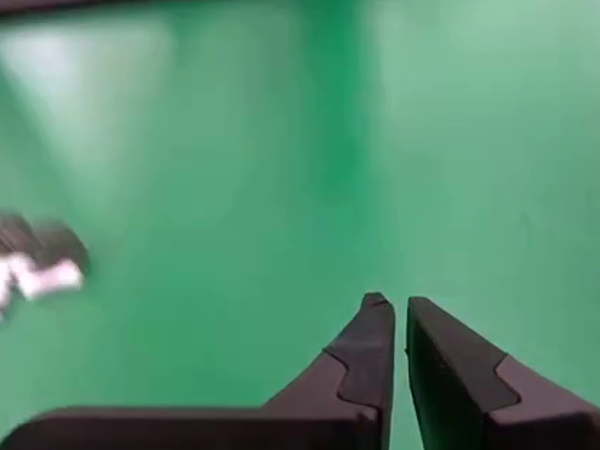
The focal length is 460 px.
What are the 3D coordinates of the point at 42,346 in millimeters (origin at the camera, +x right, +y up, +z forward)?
(-115, -55, 220)

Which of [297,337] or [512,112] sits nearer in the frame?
[297,337]

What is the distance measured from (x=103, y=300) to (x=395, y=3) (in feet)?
1.073

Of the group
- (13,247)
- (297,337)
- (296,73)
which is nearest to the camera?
(297,337)

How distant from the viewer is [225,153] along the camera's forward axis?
0.289 metres

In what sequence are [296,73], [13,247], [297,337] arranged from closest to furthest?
[297,337] < [13,247] < [296,73]

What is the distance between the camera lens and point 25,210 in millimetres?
283

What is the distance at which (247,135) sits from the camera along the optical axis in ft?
0.975

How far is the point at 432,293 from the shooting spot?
0.200 metres

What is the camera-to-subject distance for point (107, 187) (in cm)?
28.5

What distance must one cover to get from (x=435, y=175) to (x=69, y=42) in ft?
1.155

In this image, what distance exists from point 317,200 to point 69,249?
0.433 ft

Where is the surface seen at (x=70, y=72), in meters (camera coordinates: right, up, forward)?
(-0.179, 0.121, 0.389)

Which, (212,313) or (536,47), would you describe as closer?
(212,313)

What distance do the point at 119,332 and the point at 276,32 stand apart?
0.272 meters

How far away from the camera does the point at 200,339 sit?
0.686 feet

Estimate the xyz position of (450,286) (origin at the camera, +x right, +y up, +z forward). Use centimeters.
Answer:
(6.8, -2.8, 20.1)

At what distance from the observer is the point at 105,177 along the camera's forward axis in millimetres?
291

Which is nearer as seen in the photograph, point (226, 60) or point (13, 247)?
point (13, 247)

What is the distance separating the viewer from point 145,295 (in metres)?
0.230

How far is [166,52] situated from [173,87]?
58 mm

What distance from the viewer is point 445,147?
26.0 cm

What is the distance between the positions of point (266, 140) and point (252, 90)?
5.9cm
